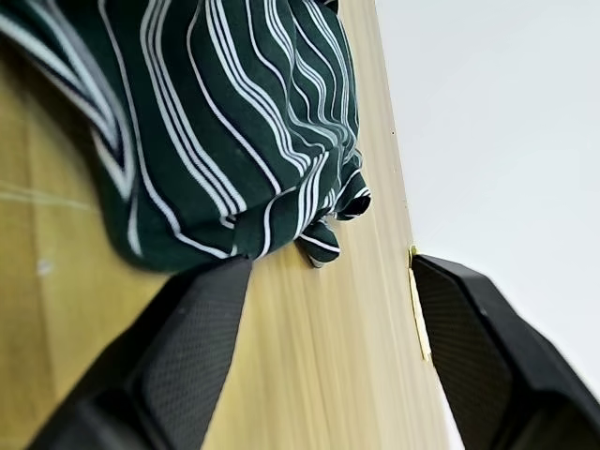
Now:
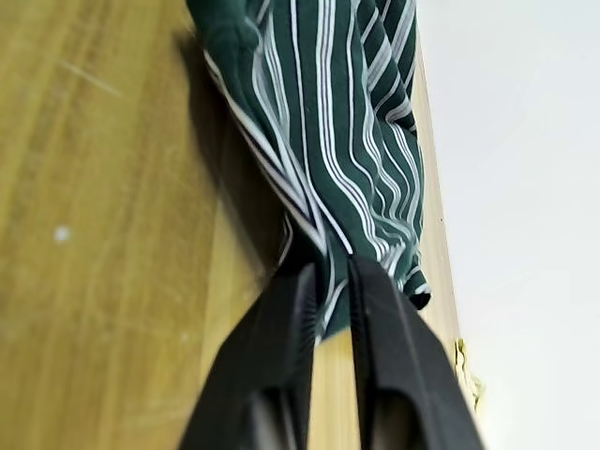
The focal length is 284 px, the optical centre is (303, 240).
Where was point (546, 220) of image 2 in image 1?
[471, 124]
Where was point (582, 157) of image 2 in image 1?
[506, 56]
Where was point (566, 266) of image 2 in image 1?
[488, 167]
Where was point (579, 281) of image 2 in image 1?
[499, 180]
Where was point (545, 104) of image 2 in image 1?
out of view
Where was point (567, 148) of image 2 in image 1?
[493, 47]
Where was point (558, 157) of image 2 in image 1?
[484, 57]
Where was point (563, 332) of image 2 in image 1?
[484, 228]
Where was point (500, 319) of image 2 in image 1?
[431, 224]
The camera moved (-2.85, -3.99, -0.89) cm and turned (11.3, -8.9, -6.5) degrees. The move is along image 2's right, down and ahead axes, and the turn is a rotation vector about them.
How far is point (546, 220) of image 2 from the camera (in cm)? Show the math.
Same point in image 1: (471, 124)
Lens distortion: small
With the camera's turn undone = (471, 124) rotated by (-11.3, 8.9, 6.5) degrees = (535, 199)
Disparity in y = 199 - 220 = -21 px
Pixels from centre = 199 - 240 = -41 px
Depth = (focal length * move down - pixels from centre * move ahead) / disparity = (284 * (-3.99) - (-41) * (-0.89)) / (-21) = (-1133.16 - 36.49) / (-21) = -1169.65 / (-21) = 55.7 cm
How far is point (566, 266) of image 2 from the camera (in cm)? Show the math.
Same point in image 1: (488, 167)
Lens distortion: small
With the camera's turn undone = (488, 167) rotated by (-11.3, 8.9, 6.5) degrees = (557, 245)
Disparity in y = 245 - 266 = -21 px
Pixels from centre = 245 - 240 = 5 px
Depth = (focal length * move down - pixels from centre * move ahead) / disparity = (284 * (-3.99) - 5 * (-0.89)) / (-21) = (-1133.16 - (-4.45)) / (-21) = -1128.71 / (-21) = 53.7 cm
